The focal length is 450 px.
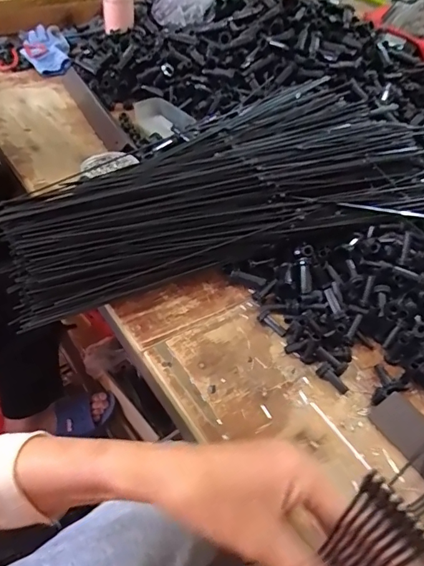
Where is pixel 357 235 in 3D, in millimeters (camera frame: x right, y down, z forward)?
(184, -59, 589)

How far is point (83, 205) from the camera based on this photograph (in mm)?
533

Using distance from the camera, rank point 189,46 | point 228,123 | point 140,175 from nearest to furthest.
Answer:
point 140,175 → point 228,123 → point 189,46

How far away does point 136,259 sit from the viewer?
528mm

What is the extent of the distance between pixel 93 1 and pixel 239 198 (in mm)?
777

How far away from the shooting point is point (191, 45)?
2.886 feet

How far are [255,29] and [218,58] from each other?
89 mm

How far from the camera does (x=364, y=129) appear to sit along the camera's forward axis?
648 millimetres

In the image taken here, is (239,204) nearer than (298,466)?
No

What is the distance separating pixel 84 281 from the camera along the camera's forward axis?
0.511m

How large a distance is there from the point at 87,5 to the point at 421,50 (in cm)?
77.0

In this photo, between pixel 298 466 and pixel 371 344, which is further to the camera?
pixel 371 344

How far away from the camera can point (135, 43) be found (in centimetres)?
91.1

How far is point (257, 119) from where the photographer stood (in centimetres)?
68.2

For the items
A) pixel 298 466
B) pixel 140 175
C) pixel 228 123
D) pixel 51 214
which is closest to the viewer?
pixel 298 466

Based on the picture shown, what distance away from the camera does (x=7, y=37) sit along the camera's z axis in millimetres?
1015

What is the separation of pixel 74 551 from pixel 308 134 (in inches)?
22.83

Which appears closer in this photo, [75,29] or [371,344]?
[371,344]

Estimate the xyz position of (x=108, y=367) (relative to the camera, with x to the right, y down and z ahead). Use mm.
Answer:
(-251, 204, 1069)

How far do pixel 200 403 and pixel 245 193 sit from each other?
0.866 ft

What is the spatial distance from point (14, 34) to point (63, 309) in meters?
0.817

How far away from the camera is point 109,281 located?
51.8 centimetres

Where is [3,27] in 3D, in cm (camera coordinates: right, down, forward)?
(-46.6, -56.6, 102.6)
